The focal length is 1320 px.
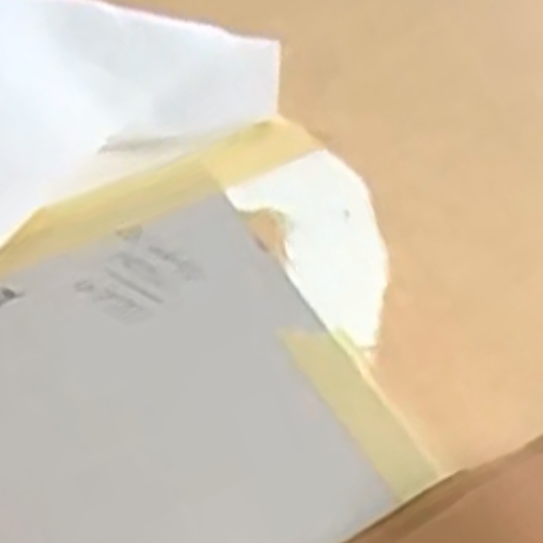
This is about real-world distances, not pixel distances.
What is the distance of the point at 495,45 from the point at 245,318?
0.123m

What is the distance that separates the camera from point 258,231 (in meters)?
0.382

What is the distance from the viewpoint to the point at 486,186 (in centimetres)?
39.2

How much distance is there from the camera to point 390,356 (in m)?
0.357

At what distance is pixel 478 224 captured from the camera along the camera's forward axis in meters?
0.384

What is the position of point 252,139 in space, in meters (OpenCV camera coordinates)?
(-0.006, -0.040, 0.402)

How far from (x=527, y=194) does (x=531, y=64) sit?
0.046 meters

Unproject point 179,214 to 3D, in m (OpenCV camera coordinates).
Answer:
(-0.026, -0.016, 0.384)

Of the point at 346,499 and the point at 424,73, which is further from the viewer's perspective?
the point at 424,73

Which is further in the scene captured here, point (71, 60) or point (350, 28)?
point (350, 28)

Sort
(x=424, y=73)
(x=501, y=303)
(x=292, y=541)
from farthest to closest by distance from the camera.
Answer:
(x=424, y=73), (x=501, y=303), (x=292, y=541)

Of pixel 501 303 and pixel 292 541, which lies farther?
pixel 501 303

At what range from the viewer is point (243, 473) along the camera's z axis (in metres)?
0.334

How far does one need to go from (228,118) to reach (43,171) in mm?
61

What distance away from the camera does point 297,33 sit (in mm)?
428

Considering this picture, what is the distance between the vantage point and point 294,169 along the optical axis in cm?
39.8

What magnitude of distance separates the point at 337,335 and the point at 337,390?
17 millimetres

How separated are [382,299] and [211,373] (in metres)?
0.053

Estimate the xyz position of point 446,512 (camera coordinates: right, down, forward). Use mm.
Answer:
(42, 58, 315)

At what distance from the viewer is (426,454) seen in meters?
0.340

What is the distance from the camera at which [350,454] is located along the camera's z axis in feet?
1.116

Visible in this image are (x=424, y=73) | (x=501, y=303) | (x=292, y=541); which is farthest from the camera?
(x=424, y=73)

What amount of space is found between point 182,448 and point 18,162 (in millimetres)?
95
